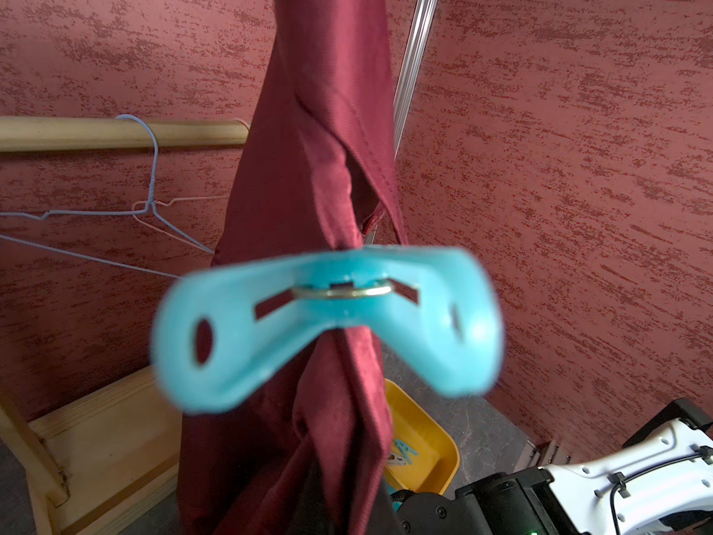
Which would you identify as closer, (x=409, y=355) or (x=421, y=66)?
(x=409, y=355)

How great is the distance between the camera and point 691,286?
1.833 ft

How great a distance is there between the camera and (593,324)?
67.6 centimetres

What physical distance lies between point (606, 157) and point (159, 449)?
1012 mm

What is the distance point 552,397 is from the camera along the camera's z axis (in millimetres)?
774

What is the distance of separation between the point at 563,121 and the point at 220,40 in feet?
2.168

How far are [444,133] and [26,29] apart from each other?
777 millimetres

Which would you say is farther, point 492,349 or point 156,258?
point 156,258

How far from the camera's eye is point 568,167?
63.6 centimetres

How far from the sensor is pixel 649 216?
57.2 cm

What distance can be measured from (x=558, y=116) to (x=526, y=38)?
0.165 metres

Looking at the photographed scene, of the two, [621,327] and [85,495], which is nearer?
[85,495]

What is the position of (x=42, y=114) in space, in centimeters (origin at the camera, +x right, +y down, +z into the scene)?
(-41.9, -19.1, 37.9)

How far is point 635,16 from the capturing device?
0.523 m

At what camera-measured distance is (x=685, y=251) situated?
553mm

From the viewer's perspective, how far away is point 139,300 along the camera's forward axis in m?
0.603

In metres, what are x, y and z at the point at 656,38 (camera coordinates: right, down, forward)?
(0.494, -0.354, 0.513)

